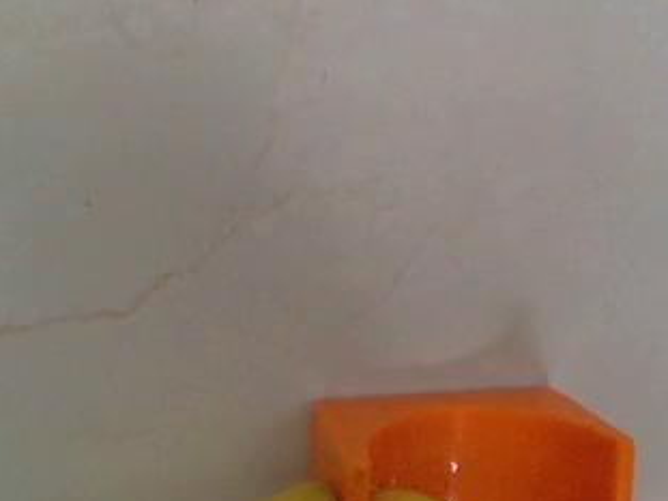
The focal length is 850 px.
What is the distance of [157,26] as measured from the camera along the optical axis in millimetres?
91

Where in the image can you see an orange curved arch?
(480, 459)

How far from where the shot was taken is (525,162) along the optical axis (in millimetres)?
103

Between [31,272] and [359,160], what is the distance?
1.52 inches

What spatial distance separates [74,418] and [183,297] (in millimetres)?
18

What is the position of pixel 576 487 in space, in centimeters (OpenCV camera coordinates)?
(2.9, 2.8, 10.2)

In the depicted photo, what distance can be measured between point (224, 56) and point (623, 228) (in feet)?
0.180

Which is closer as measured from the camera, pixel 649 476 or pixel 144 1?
pixel 144 1

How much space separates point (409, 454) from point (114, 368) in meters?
0.036

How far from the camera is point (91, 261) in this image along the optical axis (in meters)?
0.093

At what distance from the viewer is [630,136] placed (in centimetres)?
10.6

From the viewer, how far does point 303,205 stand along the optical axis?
9.8 centimetres

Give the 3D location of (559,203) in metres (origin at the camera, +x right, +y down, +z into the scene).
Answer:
(0.028, -0.006, 0.105)

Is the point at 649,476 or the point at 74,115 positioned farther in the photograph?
the point at 649,476

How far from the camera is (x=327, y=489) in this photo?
3.59 inches

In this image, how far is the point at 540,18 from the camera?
0.102 metres

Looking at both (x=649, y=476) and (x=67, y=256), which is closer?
(x=67, y=256)

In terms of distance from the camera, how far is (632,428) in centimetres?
11.2
